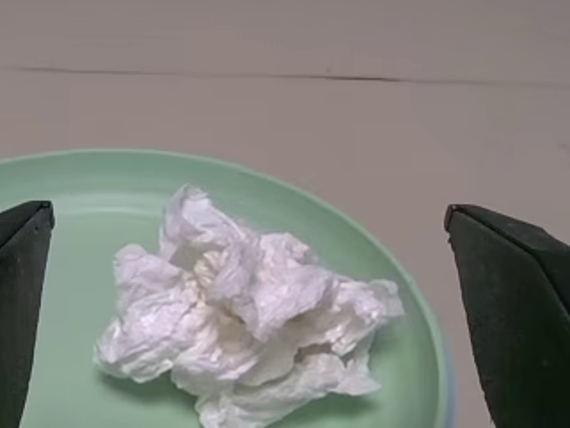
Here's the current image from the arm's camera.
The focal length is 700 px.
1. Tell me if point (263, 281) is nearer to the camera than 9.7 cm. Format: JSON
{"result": false}
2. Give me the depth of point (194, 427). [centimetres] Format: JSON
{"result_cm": 19.0}
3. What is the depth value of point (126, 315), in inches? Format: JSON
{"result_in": 7.3}
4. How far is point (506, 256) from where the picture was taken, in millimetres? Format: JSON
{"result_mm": 106}
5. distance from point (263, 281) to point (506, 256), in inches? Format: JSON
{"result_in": 4.0}
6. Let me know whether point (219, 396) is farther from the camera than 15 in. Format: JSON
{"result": false}
